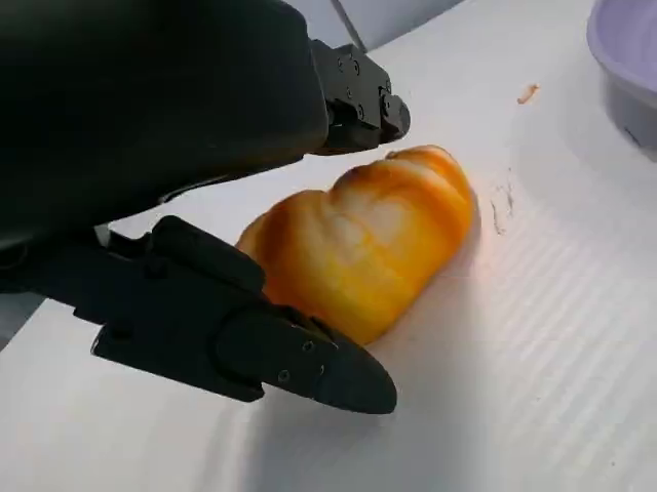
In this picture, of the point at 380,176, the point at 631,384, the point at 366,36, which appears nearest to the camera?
the point at 631,384

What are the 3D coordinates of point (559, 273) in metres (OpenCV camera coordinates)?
(0.068, 0.008, 0.120)

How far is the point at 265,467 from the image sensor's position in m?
0.134

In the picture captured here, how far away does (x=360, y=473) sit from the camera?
4.47 inches

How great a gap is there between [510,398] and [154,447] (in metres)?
0.151

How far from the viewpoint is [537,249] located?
131 mm

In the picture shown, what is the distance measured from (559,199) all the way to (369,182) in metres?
0.069

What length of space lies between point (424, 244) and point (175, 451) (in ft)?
0.437

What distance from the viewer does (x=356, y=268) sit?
0.391 feet

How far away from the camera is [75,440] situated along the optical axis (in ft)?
0.721

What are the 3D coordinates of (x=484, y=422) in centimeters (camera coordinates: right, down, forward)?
(3.9, 4.5, 10.3)

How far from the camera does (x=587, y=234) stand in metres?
0.123

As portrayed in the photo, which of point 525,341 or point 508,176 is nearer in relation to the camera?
point 525,341

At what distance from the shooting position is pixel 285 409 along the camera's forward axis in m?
0.146

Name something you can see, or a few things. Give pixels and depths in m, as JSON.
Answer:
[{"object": "roll", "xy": [370, 242], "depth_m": 0.120}]

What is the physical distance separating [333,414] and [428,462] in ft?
0.123

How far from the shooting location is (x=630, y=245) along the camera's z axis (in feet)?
0.370

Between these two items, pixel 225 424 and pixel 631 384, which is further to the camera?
pixel 225 424
